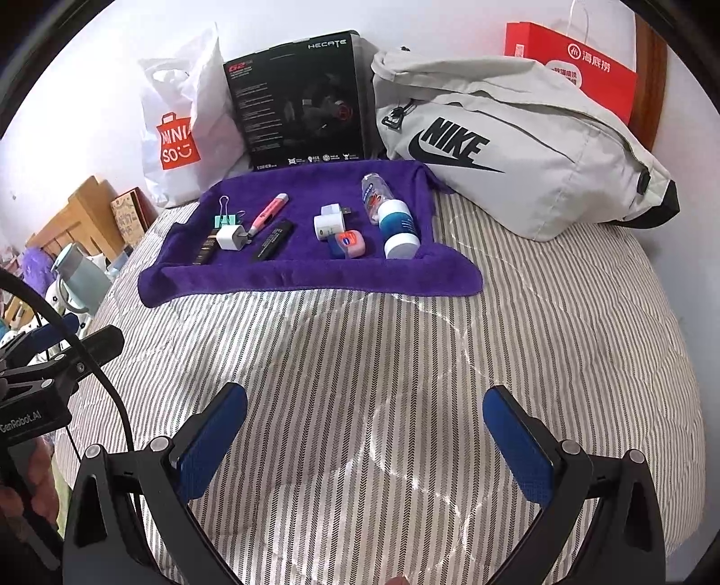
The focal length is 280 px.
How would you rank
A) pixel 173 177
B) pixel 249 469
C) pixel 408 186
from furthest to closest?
pixel 173 177 > pixel 408 186 > pixel 249 469

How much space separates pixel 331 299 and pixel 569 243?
31.0 cm

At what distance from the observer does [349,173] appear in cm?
36.5

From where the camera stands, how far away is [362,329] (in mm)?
243

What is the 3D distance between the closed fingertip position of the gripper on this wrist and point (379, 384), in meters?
0.087

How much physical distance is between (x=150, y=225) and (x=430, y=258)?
880 mm

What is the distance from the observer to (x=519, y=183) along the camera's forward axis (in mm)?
243

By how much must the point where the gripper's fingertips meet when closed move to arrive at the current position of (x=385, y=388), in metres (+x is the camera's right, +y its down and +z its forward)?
(0.015, 0.028, 0.080)

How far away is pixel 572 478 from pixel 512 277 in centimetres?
24.4

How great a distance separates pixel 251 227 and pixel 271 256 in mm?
65

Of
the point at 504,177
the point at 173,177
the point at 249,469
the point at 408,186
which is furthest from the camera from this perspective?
the point at 173,177

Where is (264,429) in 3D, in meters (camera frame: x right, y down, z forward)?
(-0.081, 0.098, 0.196)

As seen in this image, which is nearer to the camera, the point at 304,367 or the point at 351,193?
the point at 304,367

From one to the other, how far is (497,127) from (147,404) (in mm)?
480

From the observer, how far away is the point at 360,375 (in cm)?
21.8

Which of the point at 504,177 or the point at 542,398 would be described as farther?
the point at 504,177

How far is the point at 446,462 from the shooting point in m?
0.169

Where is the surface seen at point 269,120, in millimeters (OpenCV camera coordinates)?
(-159, -307, 361)

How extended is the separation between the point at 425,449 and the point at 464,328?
11.0 cm

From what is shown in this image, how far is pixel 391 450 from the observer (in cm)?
17.9

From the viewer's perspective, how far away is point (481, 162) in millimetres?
266

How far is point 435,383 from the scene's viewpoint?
20.8cm

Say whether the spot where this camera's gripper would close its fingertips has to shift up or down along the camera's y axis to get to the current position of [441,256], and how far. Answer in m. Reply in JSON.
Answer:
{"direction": "up", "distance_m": 0.080}

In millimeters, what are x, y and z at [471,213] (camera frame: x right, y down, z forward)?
(138, -120, 327)

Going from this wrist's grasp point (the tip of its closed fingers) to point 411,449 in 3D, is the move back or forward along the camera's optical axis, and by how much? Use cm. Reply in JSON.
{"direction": "forward", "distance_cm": 4.9}

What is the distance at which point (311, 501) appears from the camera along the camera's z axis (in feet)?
0.524

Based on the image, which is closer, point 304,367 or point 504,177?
point 304,367
